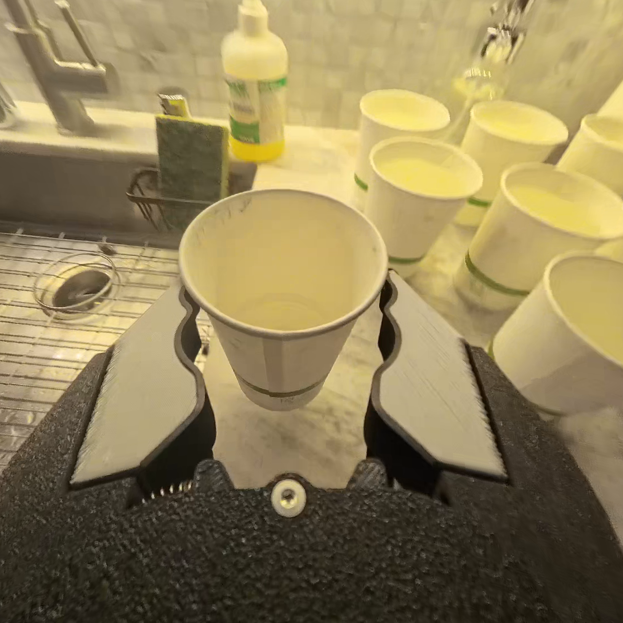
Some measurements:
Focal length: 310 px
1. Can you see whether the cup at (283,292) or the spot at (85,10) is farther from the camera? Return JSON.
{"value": "spot at (85,10)"}
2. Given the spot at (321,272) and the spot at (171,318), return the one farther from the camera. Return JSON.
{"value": "spot at (321,272)"}
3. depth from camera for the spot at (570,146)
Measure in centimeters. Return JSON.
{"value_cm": 33.5}
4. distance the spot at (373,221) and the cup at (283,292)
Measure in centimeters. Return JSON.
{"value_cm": 12.9}
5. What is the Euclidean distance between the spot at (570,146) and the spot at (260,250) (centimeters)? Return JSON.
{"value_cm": 37.0}
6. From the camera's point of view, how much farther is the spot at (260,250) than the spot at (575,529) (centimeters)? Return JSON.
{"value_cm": 11.2}
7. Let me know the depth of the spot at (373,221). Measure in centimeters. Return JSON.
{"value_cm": 27.3}
